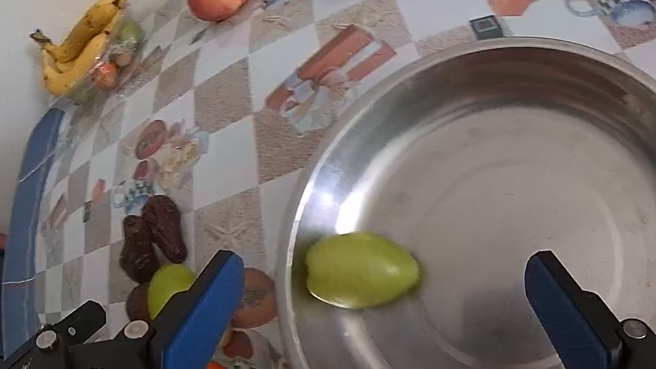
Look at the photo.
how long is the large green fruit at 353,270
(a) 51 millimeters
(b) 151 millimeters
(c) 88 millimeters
a
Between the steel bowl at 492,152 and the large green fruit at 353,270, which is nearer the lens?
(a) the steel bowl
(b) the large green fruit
b
